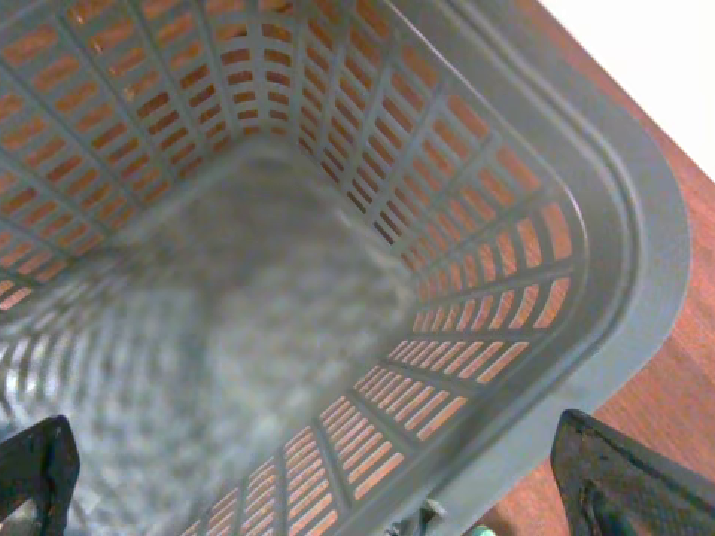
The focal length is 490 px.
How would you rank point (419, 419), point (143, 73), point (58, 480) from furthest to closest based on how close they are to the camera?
point (143, 73), point (419, 419), point (58, 480)

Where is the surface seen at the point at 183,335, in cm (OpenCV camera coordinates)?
(-14.9, 5.8, 40.4)

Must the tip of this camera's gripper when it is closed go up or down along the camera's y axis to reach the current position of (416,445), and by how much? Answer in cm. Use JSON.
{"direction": "down", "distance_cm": 4.1}

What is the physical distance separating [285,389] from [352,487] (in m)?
0.20

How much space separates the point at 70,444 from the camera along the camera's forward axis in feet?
0.30

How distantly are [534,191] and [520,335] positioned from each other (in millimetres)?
68

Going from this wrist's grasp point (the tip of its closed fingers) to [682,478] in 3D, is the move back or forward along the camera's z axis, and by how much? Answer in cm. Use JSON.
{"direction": "back", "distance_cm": 2.3}

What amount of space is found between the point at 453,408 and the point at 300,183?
0.28 meters

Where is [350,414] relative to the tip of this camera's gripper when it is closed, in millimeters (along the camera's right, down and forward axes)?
(4, 65, 232)

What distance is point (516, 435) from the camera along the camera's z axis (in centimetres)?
16.9

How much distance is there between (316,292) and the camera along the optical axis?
42.2 centimetres

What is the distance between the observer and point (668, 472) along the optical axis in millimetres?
73

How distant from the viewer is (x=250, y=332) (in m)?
0.41

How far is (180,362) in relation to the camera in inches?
15.72

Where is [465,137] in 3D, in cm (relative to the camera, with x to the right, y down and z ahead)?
(5.4, -6.5, 24.8)

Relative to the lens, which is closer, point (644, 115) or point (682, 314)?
point (682, 314)

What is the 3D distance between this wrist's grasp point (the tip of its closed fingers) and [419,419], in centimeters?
14.4

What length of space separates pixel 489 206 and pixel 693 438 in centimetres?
35.8

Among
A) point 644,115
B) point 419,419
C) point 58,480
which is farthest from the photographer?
point 644,115

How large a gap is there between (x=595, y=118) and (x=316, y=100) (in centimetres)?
20.9

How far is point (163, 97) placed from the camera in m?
0.32

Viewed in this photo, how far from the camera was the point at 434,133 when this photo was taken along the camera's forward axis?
265 mm

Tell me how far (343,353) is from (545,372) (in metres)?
0.25

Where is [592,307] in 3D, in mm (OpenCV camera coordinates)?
(90, 15, 193)

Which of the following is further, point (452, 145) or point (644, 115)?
point (644, 115)

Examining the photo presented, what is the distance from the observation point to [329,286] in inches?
16.71
